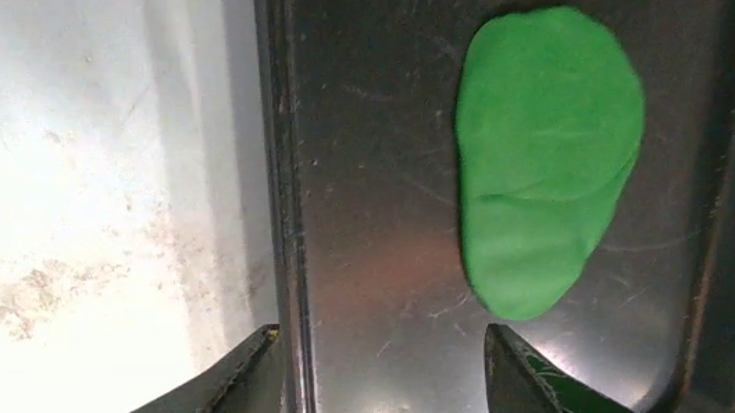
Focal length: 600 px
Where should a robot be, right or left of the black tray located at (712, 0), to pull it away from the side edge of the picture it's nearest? Left
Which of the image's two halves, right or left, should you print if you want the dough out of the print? Left
